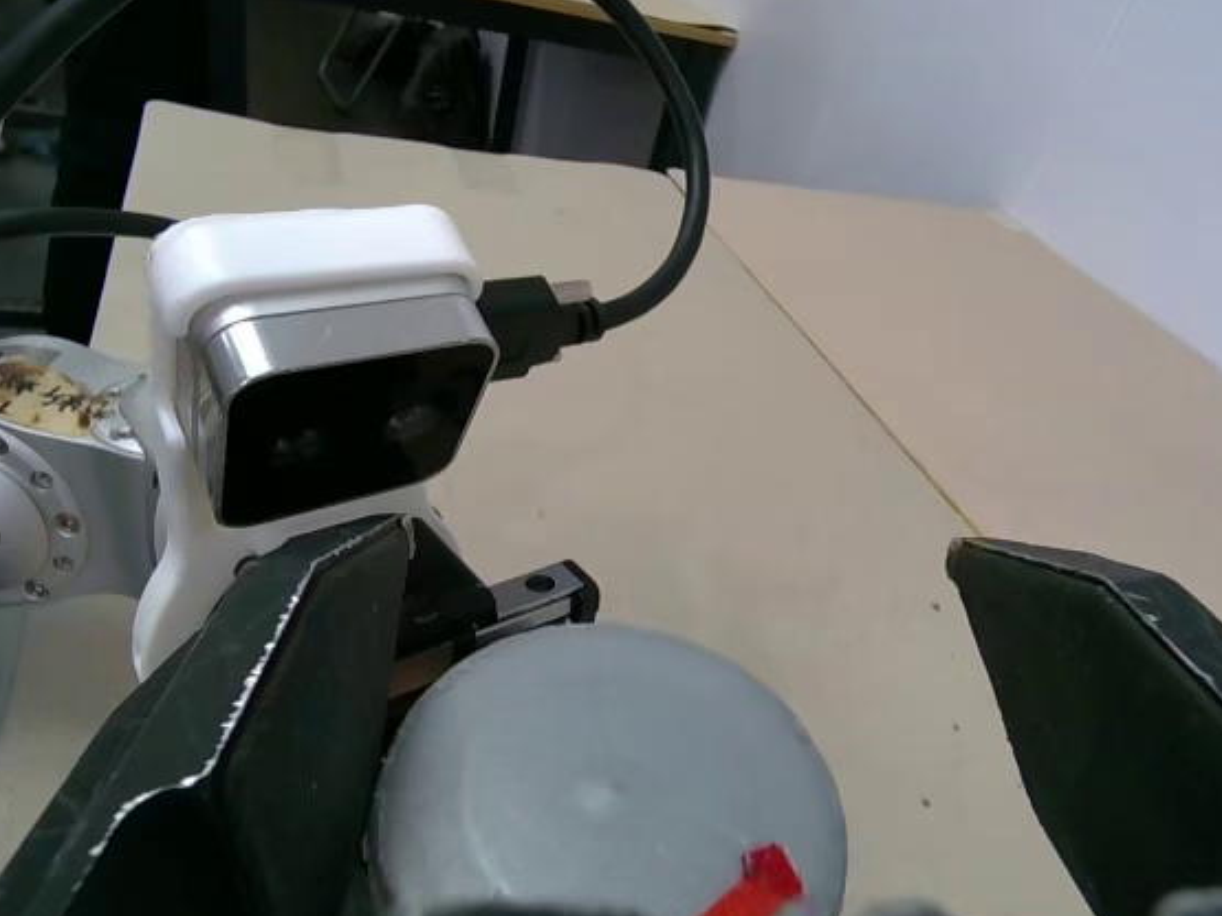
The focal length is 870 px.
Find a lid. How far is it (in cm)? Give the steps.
Position in the image: (611, 767)
Edges: (387, 764), (838, 805)
Apparent size = √((838 − 387)² + (805 − 764)²) = 453 px
Physical size ≈ 4.7 cm
Distance from the camera = focal length × physical size ÷ apparent size = 870 × 4.7 ÷ 453 = 9.0 cm
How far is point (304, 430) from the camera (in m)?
0.12
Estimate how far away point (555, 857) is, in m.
0.08
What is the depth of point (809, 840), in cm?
8.6
